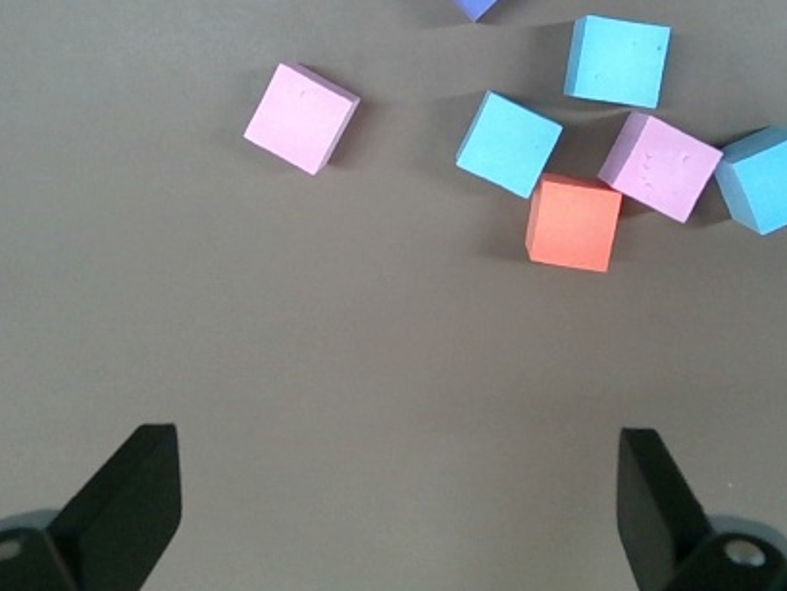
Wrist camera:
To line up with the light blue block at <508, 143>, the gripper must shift right.
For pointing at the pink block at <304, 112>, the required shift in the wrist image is up.
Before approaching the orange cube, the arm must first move one hundred seven millimetres right and eight millimetres up.
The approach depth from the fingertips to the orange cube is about four hundred millimetres.
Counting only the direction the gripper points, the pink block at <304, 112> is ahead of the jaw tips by three hundred ninety-seven millimetres.
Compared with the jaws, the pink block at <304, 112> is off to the left.
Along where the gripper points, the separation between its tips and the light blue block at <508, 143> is three hundred ninety-six millimetres.
